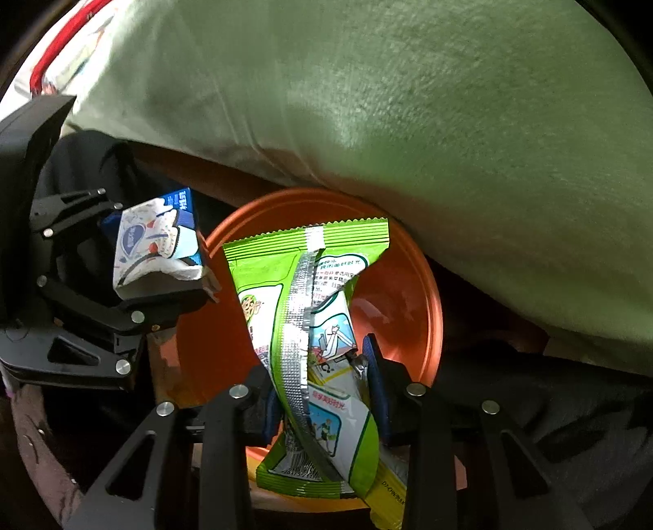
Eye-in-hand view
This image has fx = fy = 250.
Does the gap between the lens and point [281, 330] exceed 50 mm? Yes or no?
Yes
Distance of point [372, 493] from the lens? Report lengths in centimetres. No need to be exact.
I'd say 6 cm.
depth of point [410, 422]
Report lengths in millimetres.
Estimated at 62 mm.
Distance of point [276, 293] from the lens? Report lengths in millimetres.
It's roughly 86 mm from the lens.
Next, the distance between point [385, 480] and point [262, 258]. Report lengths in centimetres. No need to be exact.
9 cm or so.
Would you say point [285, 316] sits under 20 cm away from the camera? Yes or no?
Yes
